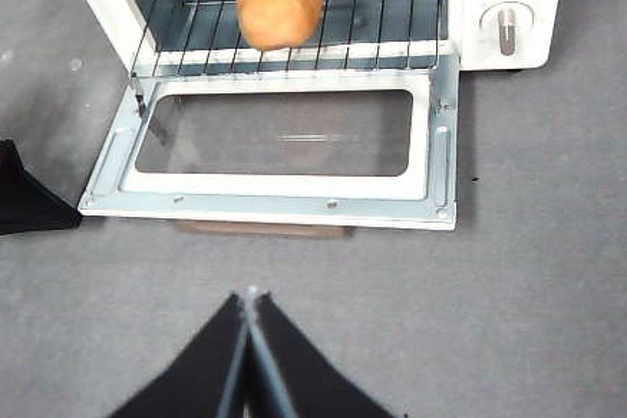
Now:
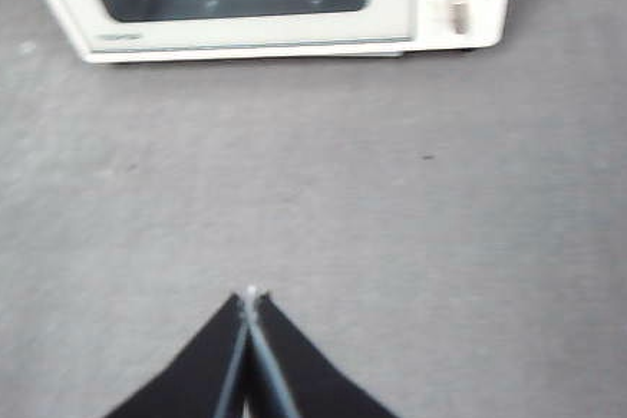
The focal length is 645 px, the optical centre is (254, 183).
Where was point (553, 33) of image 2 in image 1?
[603, 54]
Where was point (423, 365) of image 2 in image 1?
[469, 390]
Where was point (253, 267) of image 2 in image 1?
[295, 286]
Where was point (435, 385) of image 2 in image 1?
[481, 411]
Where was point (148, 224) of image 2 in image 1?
[192, 240]
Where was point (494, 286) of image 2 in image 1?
[542, 311]
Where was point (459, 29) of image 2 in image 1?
[506, 50]
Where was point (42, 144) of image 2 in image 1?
[89, 159]
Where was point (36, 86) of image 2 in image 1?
[85, 102]
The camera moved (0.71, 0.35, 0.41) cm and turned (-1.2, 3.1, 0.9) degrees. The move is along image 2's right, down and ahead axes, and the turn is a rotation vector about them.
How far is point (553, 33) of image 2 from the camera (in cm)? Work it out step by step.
In image 1: (603, 54)
Lens distortion: small
With the camera's turn undone = (603, 54) rotated by (1.2, -3.1, -0.9) degrees = (558, 38)
Parallax in x = 558 - 553 = 5 px, too small to triangulate
Depth by eye ≈ 55.5 cm
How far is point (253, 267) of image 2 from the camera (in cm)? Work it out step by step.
In image 1: (295, 286)
Lens distortion: small
With the camera's turn undone = (295, 286) rotated by (1.2, -3.1, -0.9) degrees = (261, 272)
Parallax in x = 261 - 253 = 8 px, too small to triangulate
Depth by eye ≈ 49.0 cm
